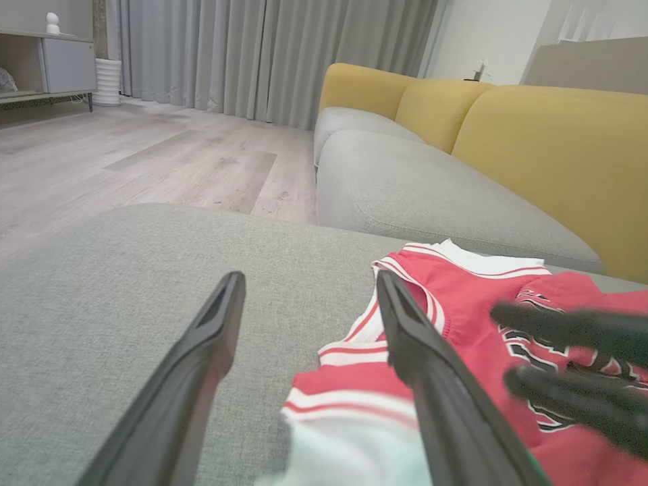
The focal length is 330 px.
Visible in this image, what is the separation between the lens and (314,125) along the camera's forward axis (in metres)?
3.50

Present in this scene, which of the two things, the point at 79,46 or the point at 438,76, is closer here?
the point at 79,46

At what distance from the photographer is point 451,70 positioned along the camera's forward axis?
2531mm

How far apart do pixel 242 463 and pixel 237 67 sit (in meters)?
3.65

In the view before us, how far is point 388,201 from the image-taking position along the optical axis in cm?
68.0

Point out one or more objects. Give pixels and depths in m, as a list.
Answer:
- wooden floor (46, 155): 1.460 m

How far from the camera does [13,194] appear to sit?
1.09 meters

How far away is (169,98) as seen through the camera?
3292 millimetres

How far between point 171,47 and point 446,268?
145.16 inches

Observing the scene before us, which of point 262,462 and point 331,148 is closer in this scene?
point 262,462

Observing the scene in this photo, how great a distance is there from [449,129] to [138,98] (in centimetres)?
310.0

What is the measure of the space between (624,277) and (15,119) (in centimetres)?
284.4

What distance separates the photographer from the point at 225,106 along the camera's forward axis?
3368 millimetres

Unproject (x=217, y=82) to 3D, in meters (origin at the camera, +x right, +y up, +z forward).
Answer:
(-1.050, 1.594, 3.266)

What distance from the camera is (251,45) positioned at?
3148 millimetres

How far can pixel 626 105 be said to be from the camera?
795 mm

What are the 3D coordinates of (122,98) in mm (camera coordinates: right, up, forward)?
(-1912, 1374, 3068)

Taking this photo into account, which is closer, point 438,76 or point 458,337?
point 458,337
